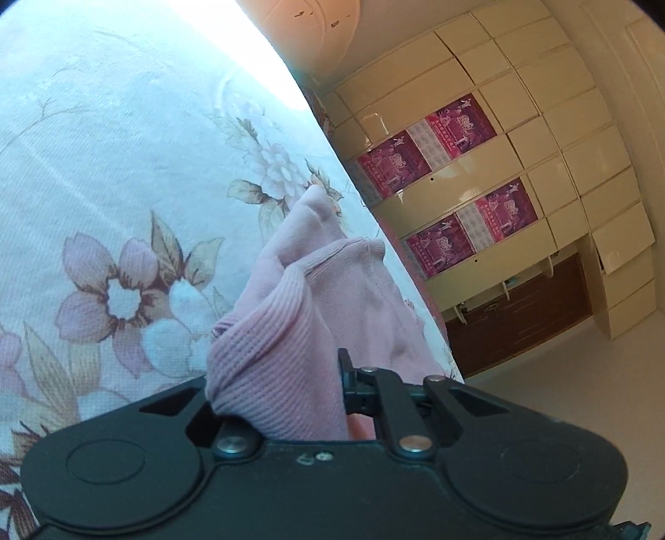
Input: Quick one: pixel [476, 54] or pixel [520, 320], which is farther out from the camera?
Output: Pixel [520, 320]
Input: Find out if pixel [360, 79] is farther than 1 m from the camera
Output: Yes
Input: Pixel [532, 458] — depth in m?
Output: Approximately 0.05 m
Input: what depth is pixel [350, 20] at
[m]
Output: Approximately 1.12 m
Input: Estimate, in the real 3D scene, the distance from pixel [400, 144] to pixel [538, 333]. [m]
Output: Approximately 2.57 m
